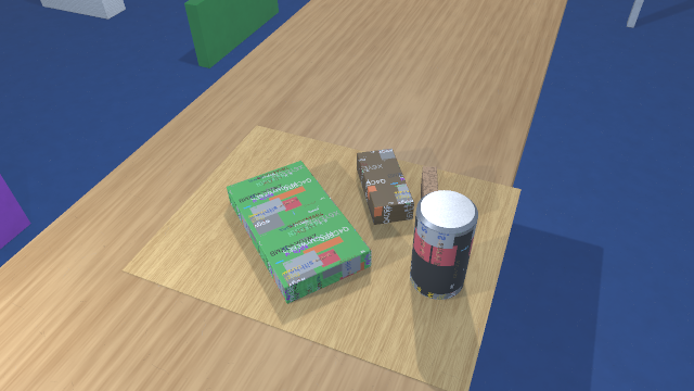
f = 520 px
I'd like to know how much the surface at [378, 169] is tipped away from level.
0°
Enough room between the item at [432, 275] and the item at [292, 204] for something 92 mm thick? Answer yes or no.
no
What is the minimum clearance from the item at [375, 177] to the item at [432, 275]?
72 mm
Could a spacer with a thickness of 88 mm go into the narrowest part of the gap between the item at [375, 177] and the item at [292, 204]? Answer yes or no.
no
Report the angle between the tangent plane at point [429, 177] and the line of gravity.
89°
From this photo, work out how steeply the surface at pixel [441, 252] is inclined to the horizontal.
90°
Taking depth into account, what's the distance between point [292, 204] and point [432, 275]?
217 mm
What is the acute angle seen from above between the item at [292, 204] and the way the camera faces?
28°
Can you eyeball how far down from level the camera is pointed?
43°
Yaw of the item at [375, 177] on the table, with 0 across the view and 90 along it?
79°
